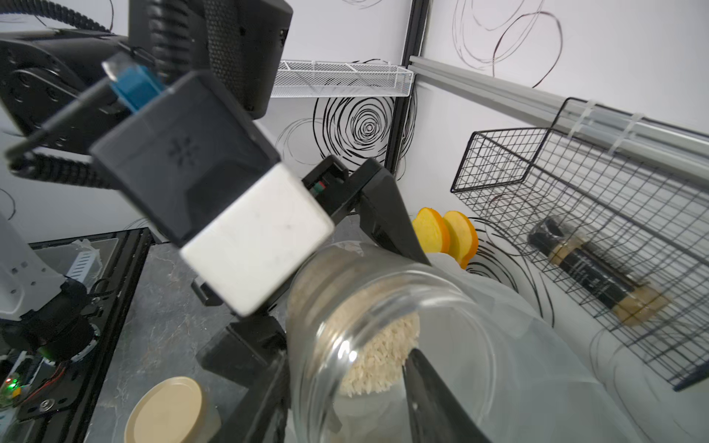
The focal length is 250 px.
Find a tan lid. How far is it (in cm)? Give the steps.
Pixel: (166, 417)
Endpoints: (133, 409), (205, 409)
Size in pixels = 205 − 133 = 72 px
Actual size ≈ 8.3 cm
Depth = focal length × actual size ÷ size in pixels = 250 × 8.3 ÷ 72 = 28.8 cm
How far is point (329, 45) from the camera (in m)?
0.591
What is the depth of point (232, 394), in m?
0.415
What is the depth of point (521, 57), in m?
0.425
